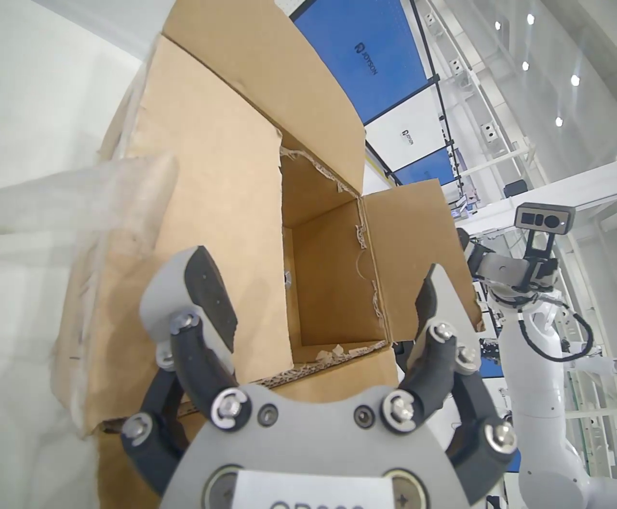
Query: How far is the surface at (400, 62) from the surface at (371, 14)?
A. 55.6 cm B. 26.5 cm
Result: A
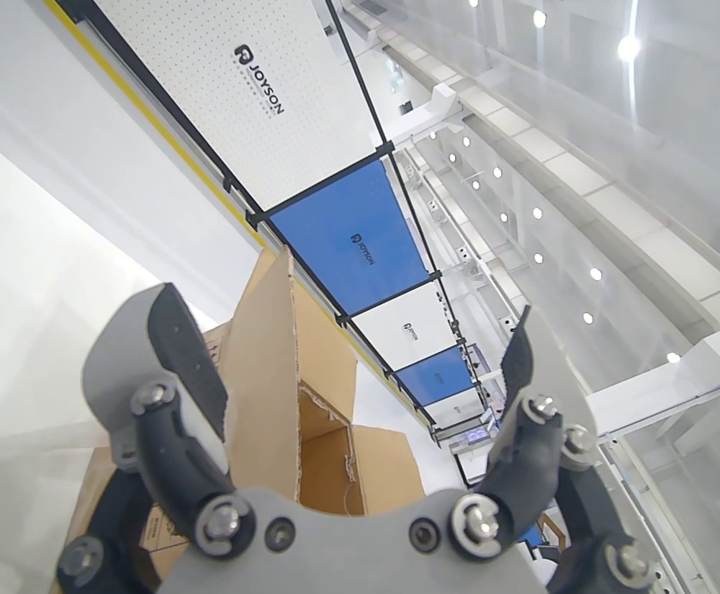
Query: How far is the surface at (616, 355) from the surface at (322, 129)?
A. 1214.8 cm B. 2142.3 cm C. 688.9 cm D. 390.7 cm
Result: C
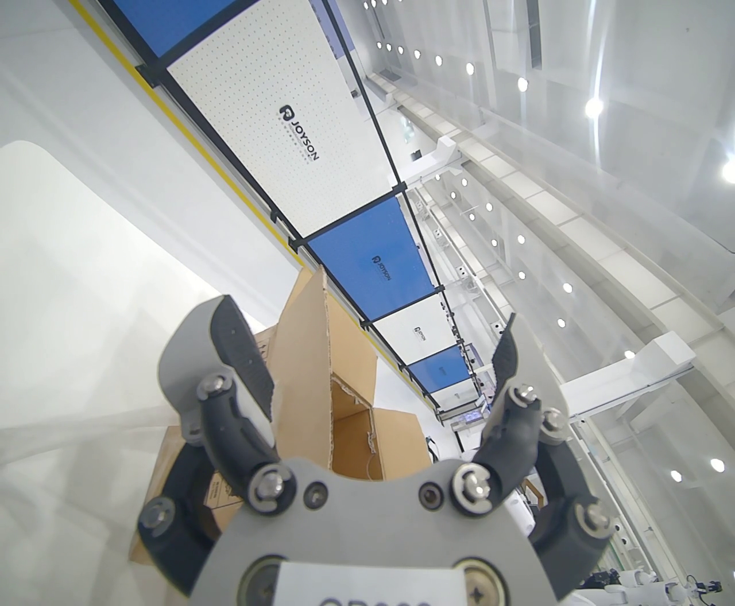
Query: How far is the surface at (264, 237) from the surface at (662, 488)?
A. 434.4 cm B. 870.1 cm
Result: B
